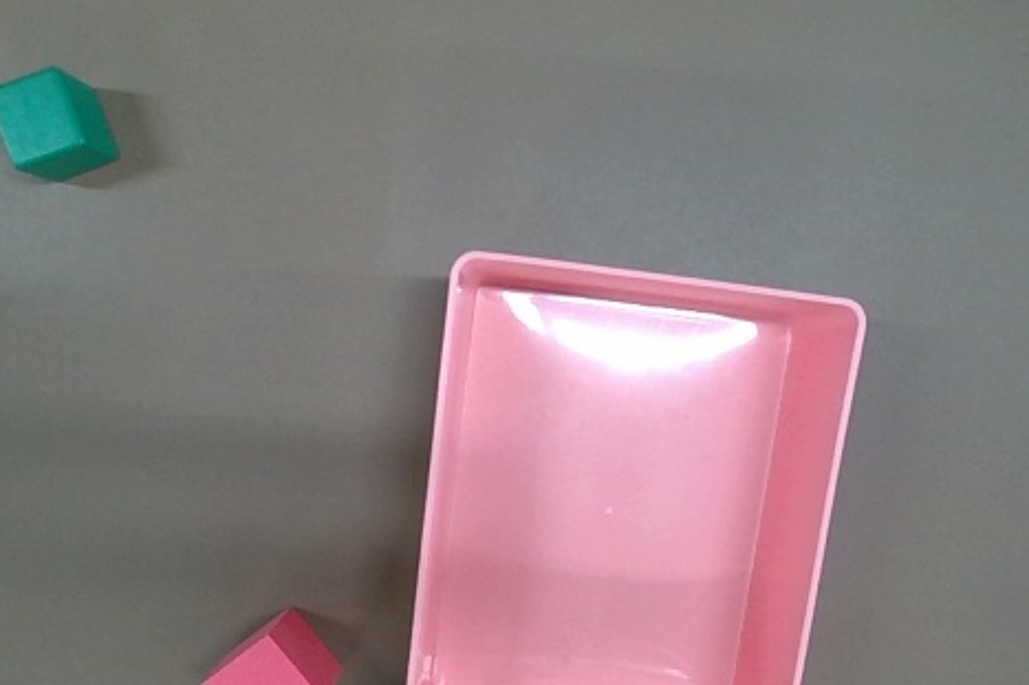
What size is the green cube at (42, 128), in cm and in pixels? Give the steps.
Real size ~ 6.2 cm
Opposite edges: (5, 142), (100, 107)
Apparent size = sqrt((100 - 5)**2 + (142 - 107)**2) = 101 px
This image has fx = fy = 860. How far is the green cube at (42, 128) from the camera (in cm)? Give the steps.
Depth = focal length * real size / apparent size = 860 * 6.2 / 101 = 52.8 cm
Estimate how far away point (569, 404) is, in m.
0.593
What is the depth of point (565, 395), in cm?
59.2
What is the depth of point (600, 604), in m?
0.614
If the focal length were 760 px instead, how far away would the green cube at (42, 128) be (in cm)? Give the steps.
Depth = focal length * real size / apparent size = 760 * 6.2 / 101 = 46.7 cm
